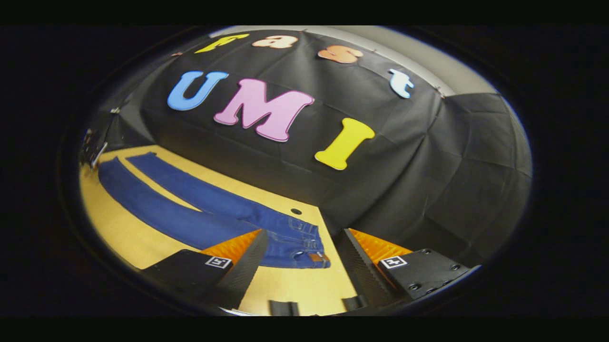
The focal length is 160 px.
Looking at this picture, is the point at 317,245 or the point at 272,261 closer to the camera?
the point at 272,261

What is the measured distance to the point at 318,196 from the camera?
29.32 inches

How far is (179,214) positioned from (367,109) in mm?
811

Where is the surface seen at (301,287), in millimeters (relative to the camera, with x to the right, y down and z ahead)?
(-10, 329, 287)

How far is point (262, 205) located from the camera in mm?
578

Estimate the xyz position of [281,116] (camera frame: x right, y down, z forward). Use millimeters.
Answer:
(-100, -275, 583)

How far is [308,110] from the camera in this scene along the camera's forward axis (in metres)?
0.572

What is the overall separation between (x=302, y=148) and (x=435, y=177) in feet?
2.516

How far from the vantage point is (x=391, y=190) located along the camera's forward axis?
0.694m

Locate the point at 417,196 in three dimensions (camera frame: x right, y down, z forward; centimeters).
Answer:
(61.3, 13.4, 65.4)

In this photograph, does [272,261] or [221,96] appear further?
[221,96]

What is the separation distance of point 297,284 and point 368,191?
58.5cm

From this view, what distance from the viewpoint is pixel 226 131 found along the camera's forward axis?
610 mm

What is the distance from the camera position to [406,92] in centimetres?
51.2

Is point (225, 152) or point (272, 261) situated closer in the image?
point (272, 261)

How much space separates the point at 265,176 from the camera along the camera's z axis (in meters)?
0.701

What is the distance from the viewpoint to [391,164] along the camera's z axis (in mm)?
645

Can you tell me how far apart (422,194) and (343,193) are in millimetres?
463

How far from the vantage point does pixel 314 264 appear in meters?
0.386

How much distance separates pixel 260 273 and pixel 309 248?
20.7cm

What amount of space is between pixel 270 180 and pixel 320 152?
283 millimetres
